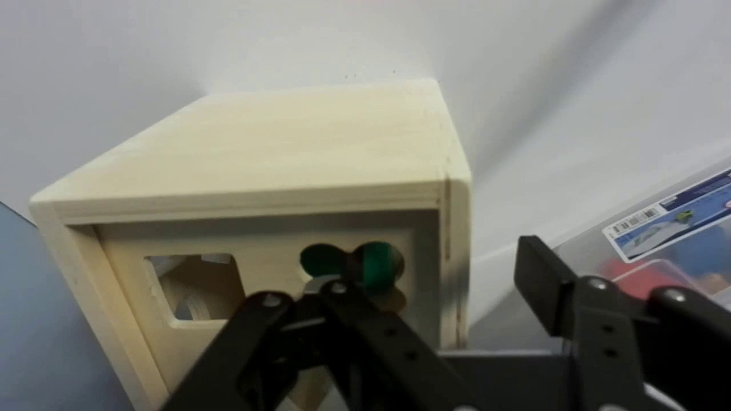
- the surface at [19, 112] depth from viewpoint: 27.8 centimeters.
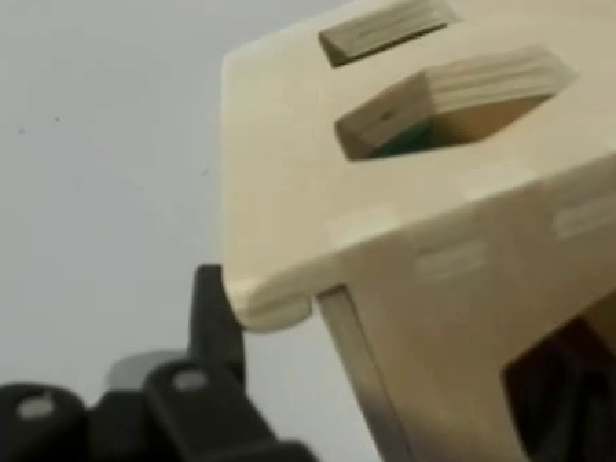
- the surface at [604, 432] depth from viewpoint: 12.8 centimeters.
